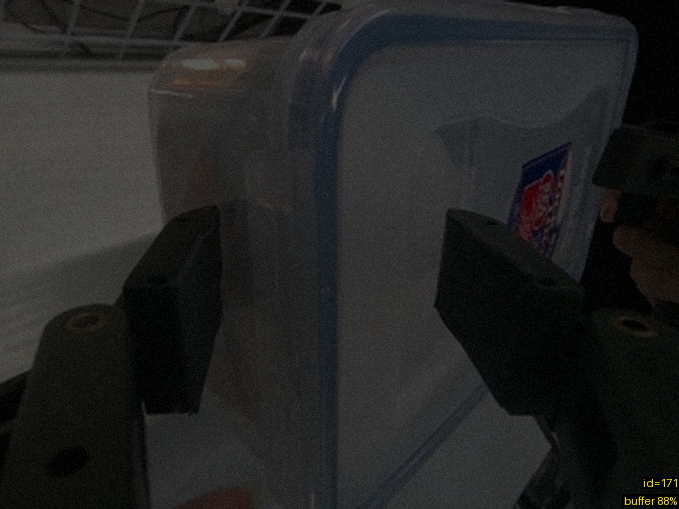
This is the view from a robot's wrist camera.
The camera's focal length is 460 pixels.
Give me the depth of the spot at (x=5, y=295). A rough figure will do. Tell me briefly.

Close to 30 centimetres.

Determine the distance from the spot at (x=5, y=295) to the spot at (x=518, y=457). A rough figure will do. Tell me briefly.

Around 59 centimetres, point to point.

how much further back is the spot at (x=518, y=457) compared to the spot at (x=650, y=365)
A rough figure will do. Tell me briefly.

54 centimetres, approximately.

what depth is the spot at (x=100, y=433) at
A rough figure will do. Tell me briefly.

Roughly 5 centimetres.

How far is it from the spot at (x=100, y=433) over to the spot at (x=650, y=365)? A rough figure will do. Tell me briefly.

Estimated: 7 centimetres.

